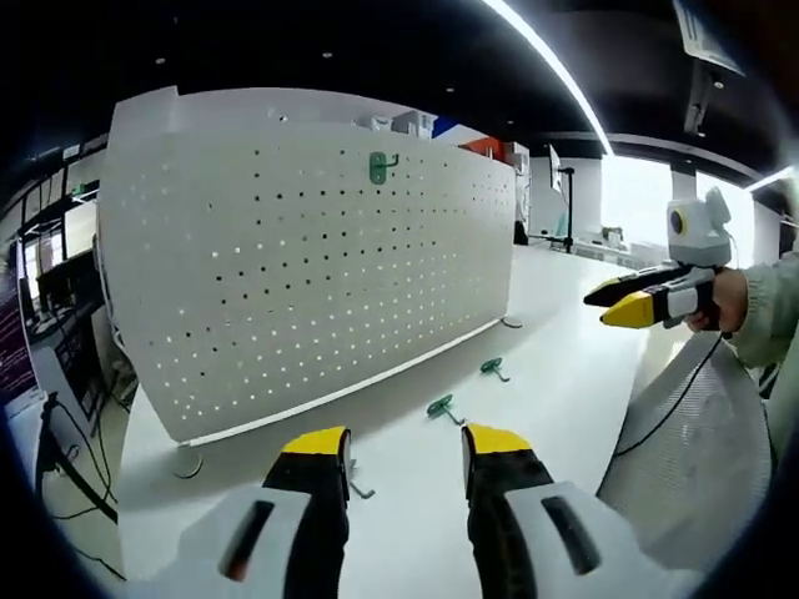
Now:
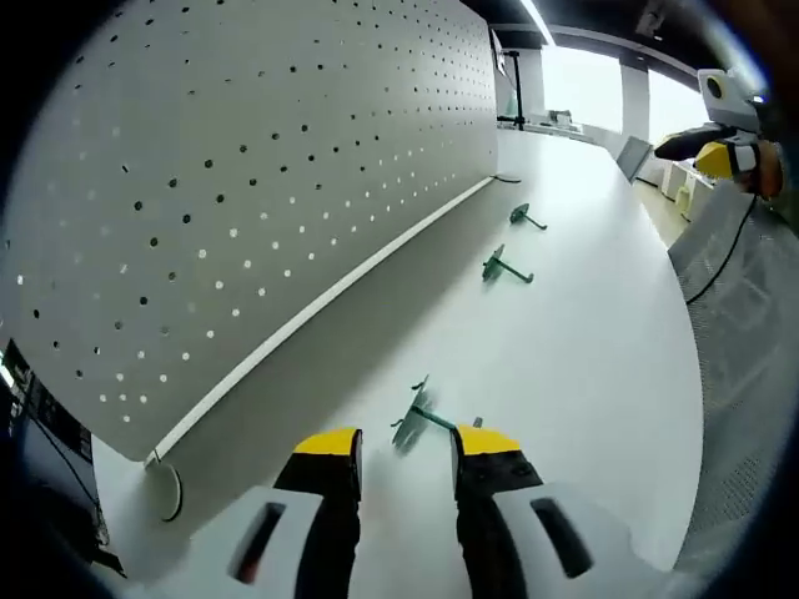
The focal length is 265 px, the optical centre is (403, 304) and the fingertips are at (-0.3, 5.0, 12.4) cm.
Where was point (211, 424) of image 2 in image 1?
[238, 441]
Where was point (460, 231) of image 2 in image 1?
[449, 367]
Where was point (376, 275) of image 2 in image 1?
[376, 387]
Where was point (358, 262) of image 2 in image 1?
[366, 377]
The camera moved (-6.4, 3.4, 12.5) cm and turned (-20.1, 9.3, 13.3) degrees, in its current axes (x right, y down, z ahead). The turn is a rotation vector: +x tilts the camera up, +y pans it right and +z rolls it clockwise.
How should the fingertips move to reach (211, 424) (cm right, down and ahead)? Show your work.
Match in image 1: (238, 441)
Lens distortion: too large to triangulate
Depth by eye ≈ 14.8 cm
Right of the camera ≈ -14.8 cm
Down from the camera ≈ 9.3 cm
Offset = (right, down, depth) − fingertips = (-14.8, 9.3, 14.8) − (-0.3, 5.0, 12.4) = (-14.5, 4.3, 2.4) cm
Would the fingertips close on that exact spot? no
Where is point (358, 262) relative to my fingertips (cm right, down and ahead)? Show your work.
Match in image 1: (366, 377)
Lens distortion: too large to triangulate
Depth by eye ≈ 25.8 cm
Right of the camera ≈ -4.5 cm
Down from the camera ≈ -4.2 cm
Offset = (right, down, depth) − fingertips = (-4.5, -4.2, 25.8) − (-0.3, 5.0, 12.4) = (-4.2, -9.2, 13.4) cm
Would the fingertips close on that exact spot? no
